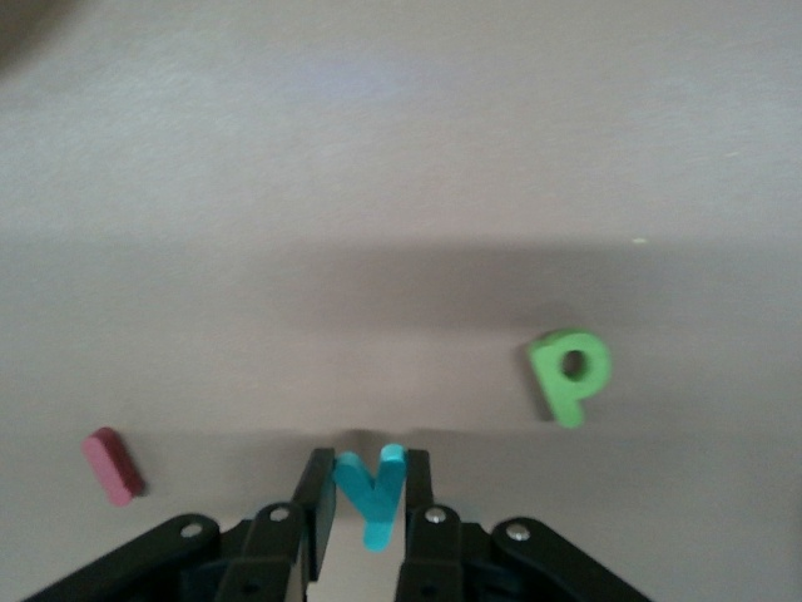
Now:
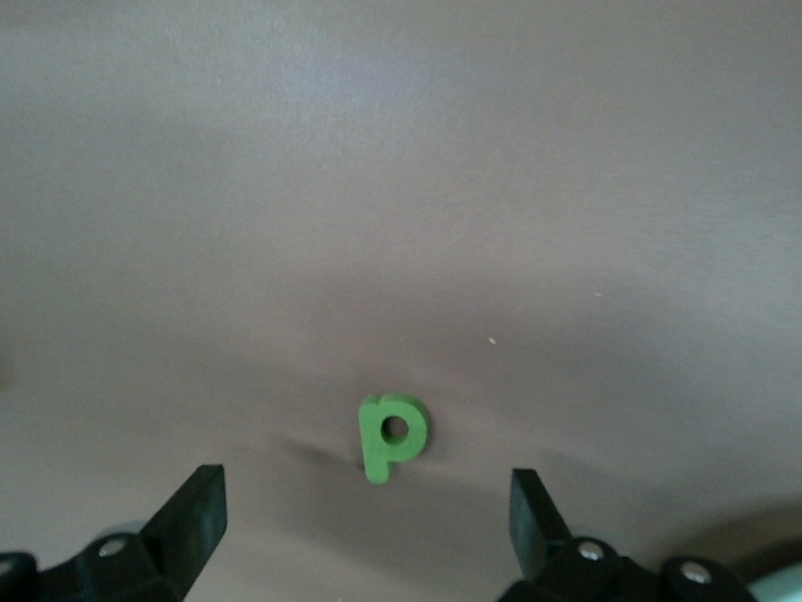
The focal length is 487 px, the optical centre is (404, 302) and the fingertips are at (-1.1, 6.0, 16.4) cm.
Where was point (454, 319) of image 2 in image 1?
[594, 232]
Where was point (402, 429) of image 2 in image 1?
[579, 363]
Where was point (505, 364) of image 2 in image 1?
[659, 259]
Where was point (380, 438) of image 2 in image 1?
[562, 379]
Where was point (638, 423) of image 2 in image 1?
out of view
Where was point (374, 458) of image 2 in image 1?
[562, 402]
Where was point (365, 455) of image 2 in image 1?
[552, 402]
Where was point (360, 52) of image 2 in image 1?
out of view
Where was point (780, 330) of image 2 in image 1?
out of view
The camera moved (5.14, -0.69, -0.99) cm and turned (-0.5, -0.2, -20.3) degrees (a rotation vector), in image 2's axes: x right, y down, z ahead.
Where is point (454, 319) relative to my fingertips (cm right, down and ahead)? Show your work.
Same point in image 1: (594, 232)
Lens distortion: small
With the camera's turn undone = (594, 232) rotated by (0.5, 0.2, 20.3) degrees = (609, 298)
Disparity in x = 609 - 454 = 155 px
Pixels from centre = 609 - 404 = 205 px
Depth = (focal length · move right - pixels from centre · move ahead) / disparity = (487 · 5.14 - 205 · (-0.99)) / 155 = (2503.18 - (-202.95)) / 155 = 2706.13 / 155 = 17.5 cm
Right of the camera = (x - centre x) · depth / focal length = (454 - 404) · 17.5 / 487 = 1.8 cm
Down from the camera = (y - centre y) · depth / focal length = (319 - 302) · 17.5 / 487 = 0.6 cm
Offset = (right, down, depth) - fingertips = (1.8, 0.6, 17.5) - (-1.1, 6.0, 16.4) = (2.9, -5.4, 1.1) cm
Between the fingers? no
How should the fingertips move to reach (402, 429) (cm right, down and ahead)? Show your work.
Same point in image 1: (579, 363)
Lens distortion: small
With the camera's turn undone = (579, 363) rotated by (0.5, 0.2, 20.3) degrees = (549, 416)
Disparity in x = 549 - 402 = 147 px
Pixels from centre = 549 - 404 = 145 px
Depth = (focal length · move right - pixels from centre · move ahead) / disparity = (487 · 5.14 - 145 · (-0.99)) / 147 = (2503.18 - (-143.55)) / 147 = 2646.73 / 147 = 18.0 cm
Right of the camera = (x - centre x) · depth / focal length = (402 - 404) · 18.0 / 487 = -0.1 cm
Down from the camera = (y - centre y) · depth / focal length = (429 - 302) · 18.0 / 487 = 4.7 cm
Offset = (right, down, depth) - fingertips = (-0.1, 4.7, 18.0) - (-1.1, 6.0, 16.4) = (1.0, -1.3, 1.6) cm
Between the fingers? no
